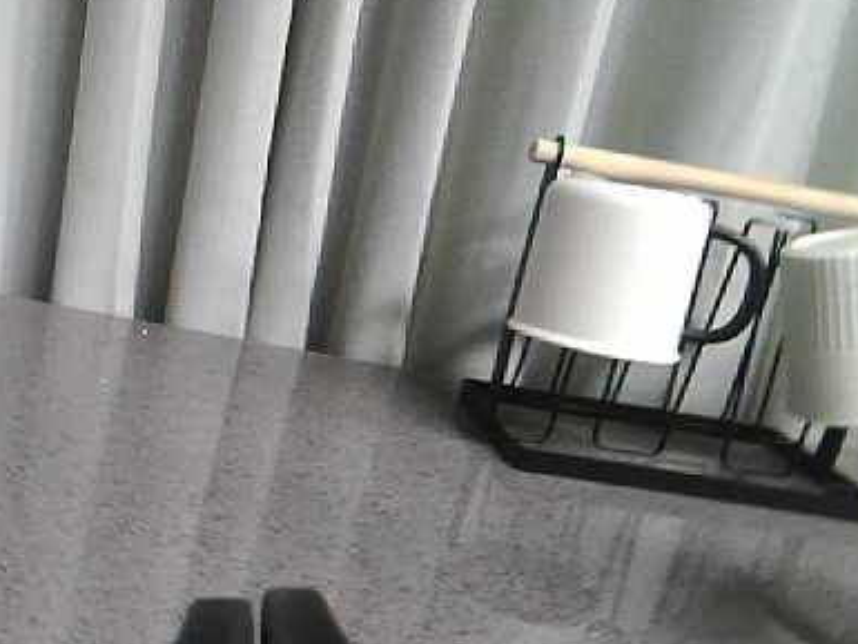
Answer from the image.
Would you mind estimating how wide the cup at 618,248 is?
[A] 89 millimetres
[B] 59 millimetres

[A] 89 millimetres

